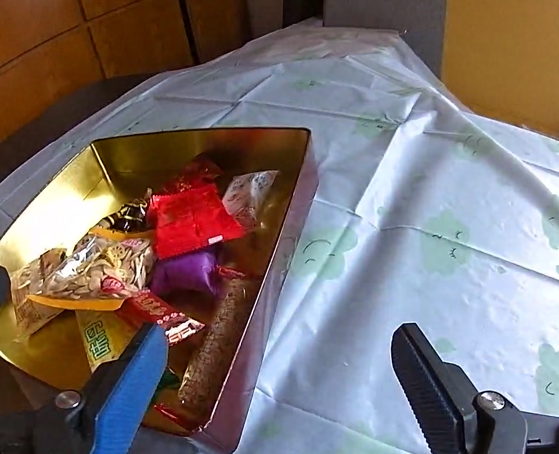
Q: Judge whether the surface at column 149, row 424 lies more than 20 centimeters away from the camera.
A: no
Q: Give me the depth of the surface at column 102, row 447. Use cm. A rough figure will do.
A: ~6 centimeters
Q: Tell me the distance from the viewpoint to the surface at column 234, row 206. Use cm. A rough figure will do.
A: ~29 centimeters
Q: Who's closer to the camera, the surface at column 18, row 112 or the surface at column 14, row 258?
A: the surface at column 14, row 258
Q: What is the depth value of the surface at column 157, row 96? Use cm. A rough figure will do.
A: ~59 centimeters
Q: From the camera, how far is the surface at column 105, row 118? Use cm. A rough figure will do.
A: ~57 centimeters
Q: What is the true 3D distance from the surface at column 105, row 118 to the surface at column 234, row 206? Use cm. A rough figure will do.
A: ~43 centimeters
